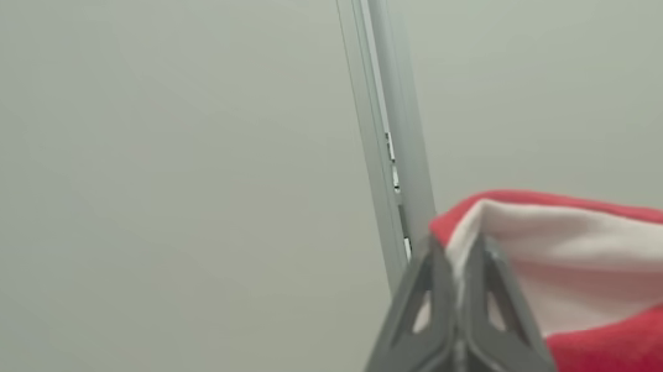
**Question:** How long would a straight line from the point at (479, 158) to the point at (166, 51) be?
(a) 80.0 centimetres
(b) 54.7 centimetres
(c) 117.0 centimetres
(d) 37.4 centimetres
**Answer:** d

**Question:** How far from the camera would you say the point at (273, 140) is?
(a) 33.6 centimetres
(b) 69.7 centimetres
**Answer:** b

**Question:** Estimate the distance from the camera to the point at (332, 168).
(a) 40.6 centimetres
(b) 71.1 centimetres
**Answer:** b

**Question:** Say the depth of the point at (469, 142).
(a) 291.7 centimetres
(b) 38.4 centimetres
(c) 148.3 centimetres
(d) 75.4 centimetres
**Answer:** d

